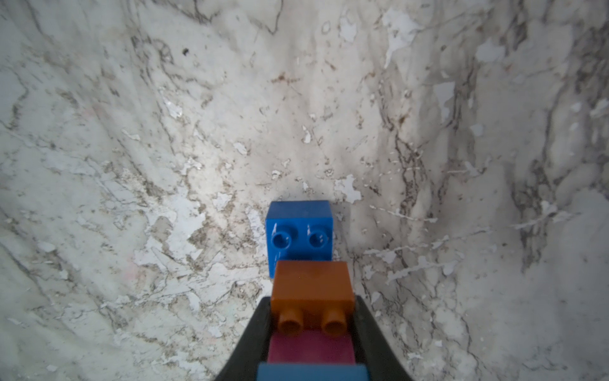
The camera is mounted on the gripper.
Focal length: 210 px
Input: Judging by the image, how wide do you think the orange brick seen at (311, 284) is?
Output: 0.029 m
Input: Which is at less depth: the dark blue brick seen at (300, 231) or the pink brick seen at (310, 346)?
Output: The pink brick
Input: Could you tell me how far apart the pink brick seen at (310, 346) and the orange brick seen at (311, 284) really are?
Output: 0.018 m
